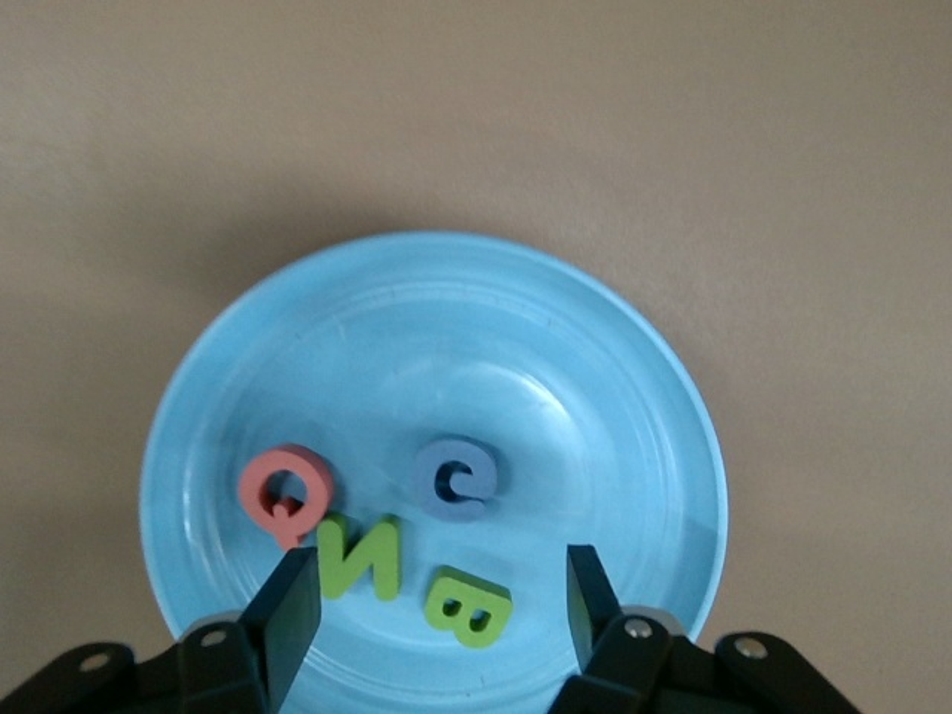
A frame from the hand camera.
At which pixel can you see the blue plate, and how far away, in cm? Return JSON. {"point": [446, 327], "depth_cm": 20}
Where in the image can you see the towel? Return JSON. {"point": null}
